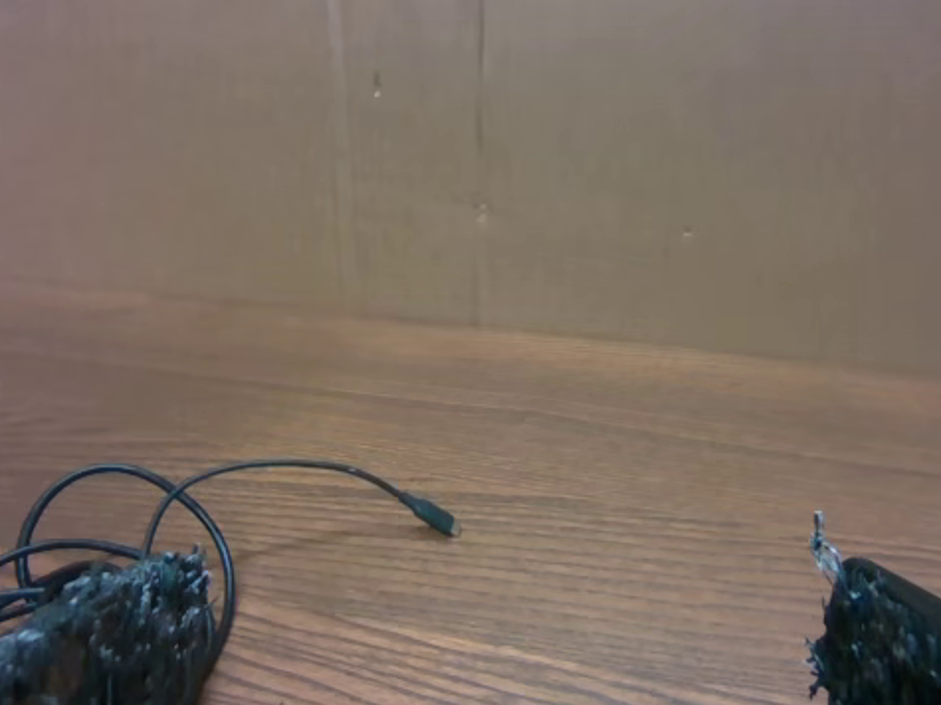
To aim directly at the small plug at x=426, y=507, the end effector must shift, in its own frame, down.
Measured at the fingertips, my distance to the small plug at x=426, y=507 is 300 mm.
